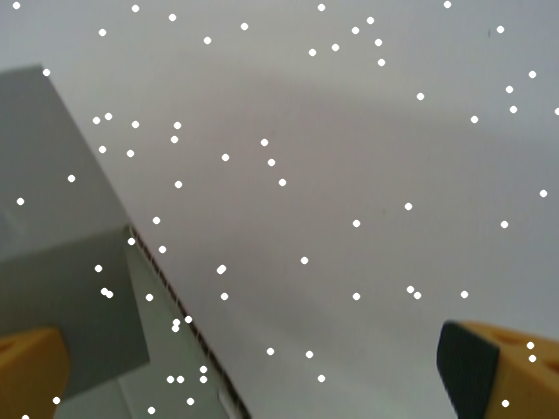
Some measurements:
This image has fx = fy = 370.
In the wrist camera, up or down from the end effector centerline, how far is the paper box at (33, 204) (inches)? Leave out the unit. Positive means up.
1.3
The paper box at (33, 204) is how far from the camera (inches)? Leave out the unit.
3.7
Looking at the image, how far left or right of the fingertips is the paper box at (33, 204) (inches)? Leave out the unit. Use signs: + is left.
2.2
